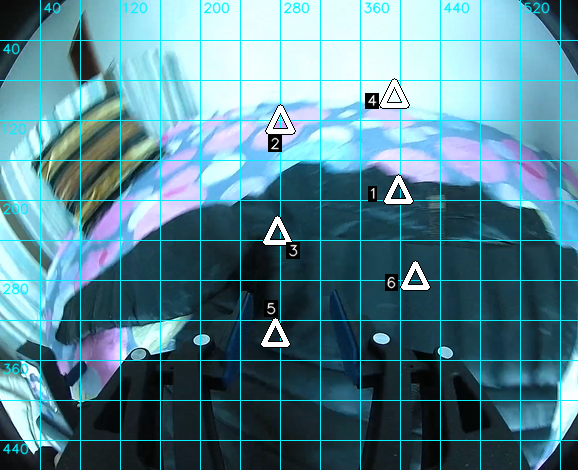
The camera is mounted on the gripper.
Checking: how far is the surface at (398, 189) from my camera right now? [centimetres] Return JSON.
{"result_cm": 27.1}
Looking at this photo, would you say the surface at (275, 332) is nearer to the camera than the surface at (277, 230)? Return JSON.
{"result": true}
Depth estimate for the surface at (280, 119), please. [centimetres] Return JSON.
{"result_cm": 55.0}
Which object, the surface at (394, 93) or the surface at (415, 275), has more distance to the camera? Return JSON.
{"result": "surface at (394, 93)"}
